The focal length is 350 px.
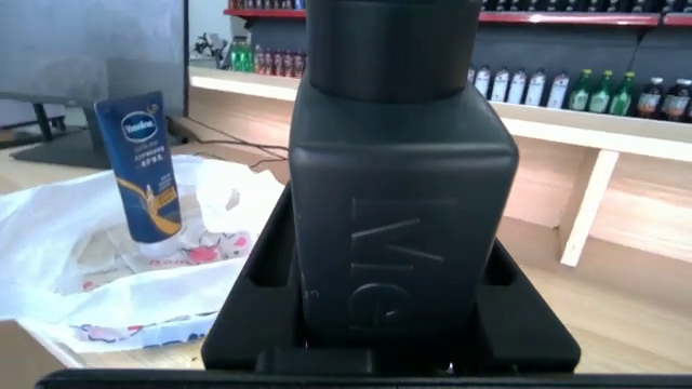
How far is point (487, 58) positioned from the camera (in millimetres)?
1758

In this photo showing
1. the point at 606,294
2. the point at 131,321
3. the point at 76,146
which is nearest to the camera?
the point at 131,321

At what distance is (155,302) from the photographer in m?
0.293

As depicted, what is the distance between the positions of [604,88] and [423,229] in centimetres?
186.0

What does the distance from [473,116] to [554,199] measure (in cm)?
50.5

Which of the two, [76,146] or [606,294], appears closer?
[606,294]

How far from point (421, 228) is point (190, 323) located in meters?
0.294

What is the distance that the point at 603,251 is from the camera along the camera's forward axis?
1.458 ft

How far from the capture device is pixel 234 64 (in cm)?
214.8

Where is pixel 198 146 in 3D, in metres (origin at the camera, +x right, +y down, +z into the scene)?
(-0.333, -0.108, 0.802)

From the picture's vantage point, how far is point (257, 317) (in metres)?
0.071

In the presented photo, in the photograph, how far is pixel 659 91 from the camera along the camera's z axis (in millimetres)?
1369

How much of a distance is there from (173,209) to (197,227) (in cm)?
3.7

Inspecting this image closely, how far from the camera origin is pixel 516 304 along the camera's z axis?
0.075 meters

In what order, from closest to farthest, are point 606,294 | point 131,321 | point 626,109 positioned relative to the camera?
1. point 131,321
2. point 606,294
3. point 626,109

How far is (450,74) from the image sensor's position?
6.3cm

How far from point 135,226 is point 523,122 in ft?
1.507

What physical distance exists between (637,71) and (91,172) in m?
1.959

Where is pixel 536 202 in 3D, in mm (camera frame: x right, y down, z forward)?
(276, 13, 502)

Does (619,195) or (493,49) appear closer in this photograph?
(619,195)

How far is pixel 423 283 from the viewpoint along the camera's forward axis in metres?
0.068

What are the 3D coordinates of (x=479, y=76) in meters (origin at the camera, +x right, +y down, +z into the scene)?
(0.647, -0.563, 1.681)

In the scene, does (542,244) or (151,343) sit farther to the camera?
(542,244)
